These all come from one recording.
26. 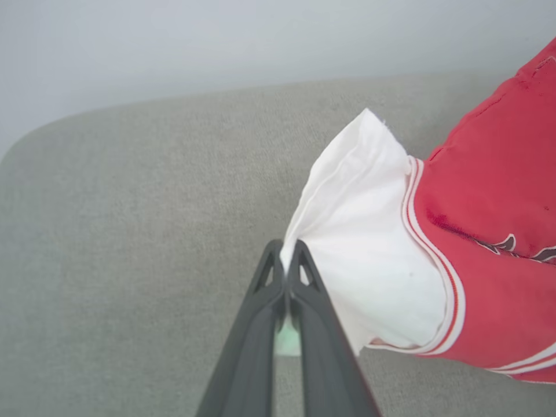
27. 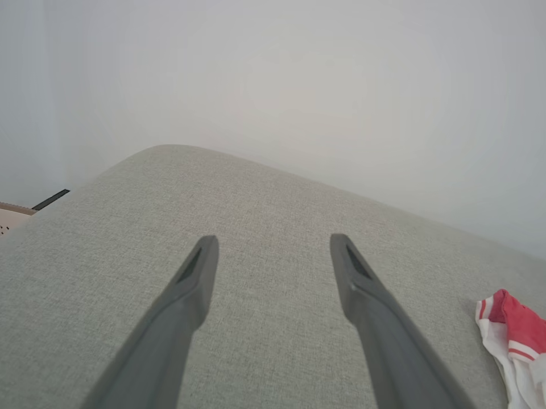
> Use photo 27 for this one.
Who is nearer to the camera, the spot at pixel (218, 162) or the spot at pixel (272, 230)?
spot at pixel (272, 230)
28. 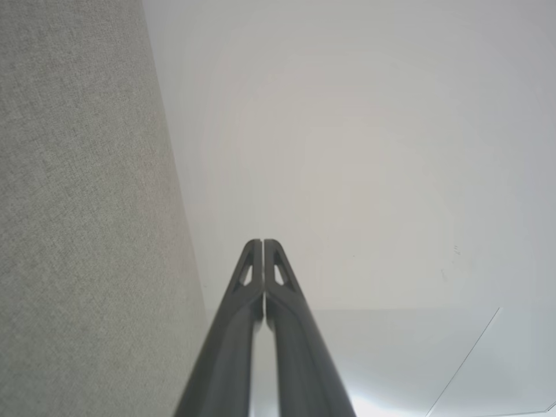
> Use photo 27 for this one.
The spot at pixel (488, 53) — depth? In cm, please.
49.7
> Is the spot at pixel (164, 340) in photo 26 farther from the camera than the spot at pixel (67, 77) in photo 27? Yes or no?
No
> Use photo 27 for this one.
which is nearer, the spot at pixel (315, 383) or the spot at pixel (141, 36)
spot at pixel (315, 383)
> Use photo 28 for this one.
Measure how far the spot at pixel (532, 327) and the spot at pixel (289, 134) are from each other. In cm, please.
75.9
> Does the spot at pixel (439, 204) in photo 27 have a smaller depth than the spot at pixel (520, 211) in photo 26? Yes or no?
No
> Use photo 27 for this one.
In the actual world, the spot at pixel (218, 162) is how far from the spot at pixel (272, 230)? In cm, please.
19.8
